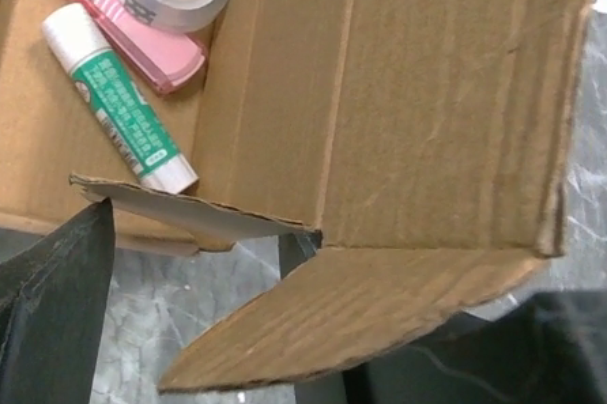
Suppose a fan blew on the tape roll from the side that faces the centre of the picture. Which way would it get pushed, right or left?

left

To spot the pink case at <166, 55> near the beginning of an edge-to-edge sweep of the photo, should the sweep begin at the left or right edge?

left

